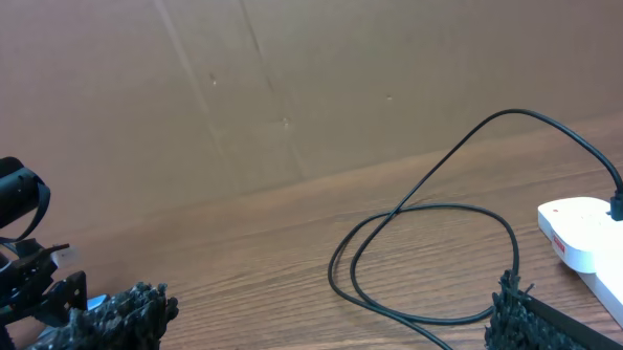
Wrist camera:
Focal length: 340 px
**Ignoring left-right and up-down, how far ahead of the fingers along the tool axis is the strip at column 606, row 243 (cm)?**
14.5

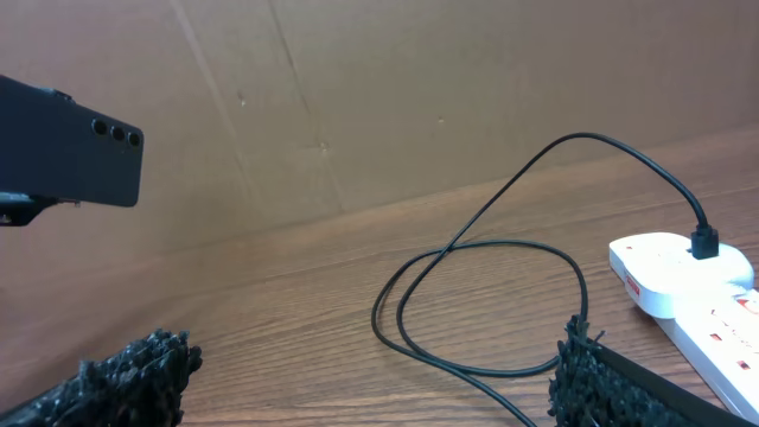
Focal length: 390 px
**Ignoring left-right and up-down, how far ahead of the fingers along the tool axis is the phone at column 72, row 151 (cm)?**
21.5

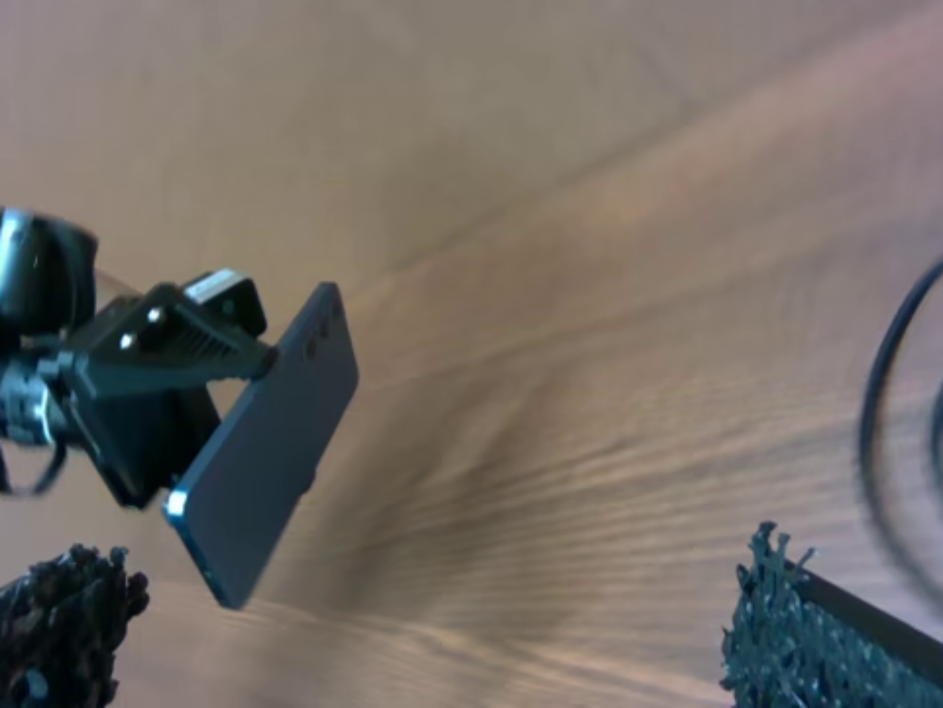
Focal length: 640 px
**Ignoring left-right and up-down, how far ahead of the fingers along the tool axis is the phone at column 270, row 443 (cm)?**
17.9

